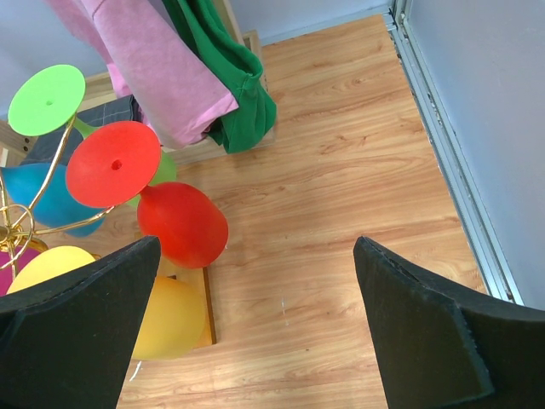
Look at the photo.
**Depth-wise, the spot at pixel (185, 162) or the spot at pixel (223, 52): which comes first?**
the spot at pixel (223, 52)

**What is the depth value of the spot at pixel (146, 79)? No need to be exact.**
0.35 metres

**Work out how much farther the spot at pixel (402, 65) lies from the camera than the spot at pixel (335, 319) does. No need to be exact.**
0.15 metres

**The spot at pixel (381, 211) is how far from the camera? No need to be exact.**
0.53 metres

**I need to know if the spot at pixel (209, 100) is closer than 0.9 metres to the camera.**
yes

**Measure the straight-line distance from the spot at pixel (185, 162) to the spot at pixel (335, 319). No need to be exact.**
0.39 metres

